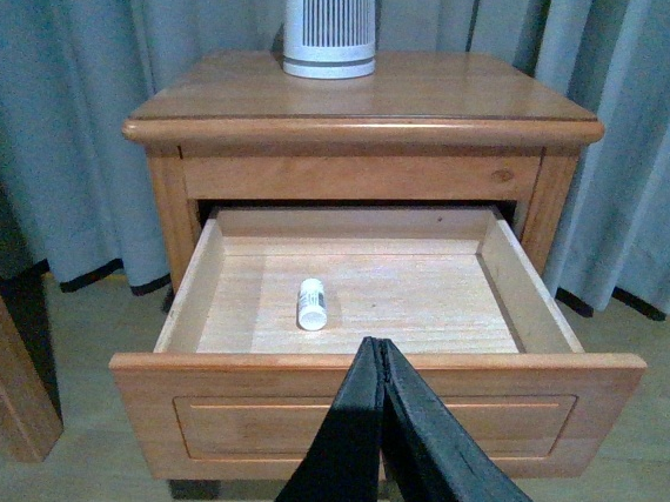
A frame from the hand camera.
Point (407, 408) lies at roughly 0.08 m from the camera.
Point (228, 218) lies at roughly 0.58 m from the camera.
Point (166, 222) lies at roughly 0.53 m from the camera.
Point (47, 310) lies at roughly 0.95 m from the camera.
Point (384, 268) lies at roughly 0.59 m from the camera.
